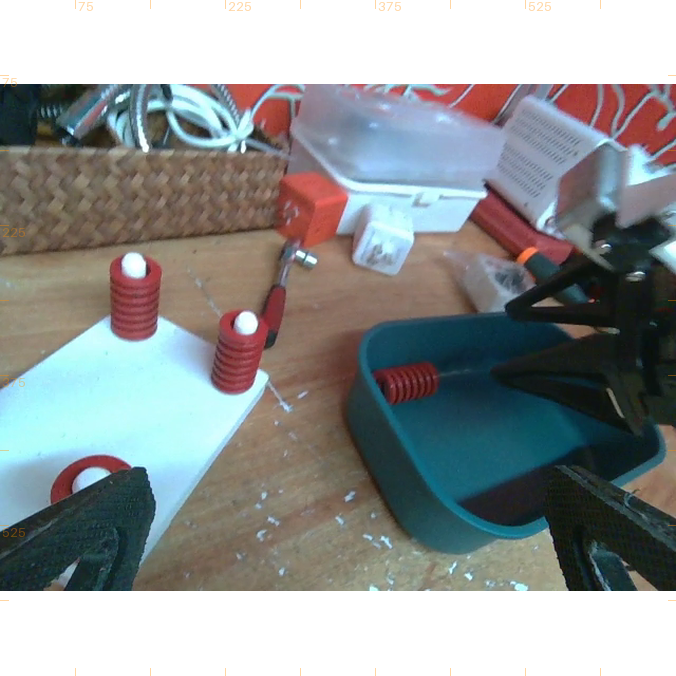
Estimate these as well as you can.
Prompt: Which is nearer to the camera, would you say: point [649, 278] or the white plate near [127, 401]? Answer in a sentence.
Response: It looks like point [649, 278] is nearer.

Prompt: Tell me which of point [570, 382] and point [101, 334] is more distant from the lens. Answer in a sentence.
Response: The more distant is point [101, 334].

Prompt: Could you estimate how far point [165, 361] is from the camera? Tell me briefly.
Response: 11.0 inches, roughly.

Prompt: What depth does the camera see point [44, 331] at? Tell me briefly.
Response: 11.0 inches.

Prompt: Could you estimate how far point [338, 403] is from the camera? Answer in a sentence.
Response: I'd say 12.7 inches.

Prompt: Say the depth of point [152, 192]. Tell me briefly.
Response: 13.4 inches, roughly.

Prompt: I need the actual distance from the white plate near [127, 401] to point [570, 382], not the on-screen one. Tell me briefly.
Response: ~10.4 inches

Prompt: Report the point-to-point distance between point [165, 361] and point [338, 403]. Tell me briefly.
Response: About 5.1 inches.

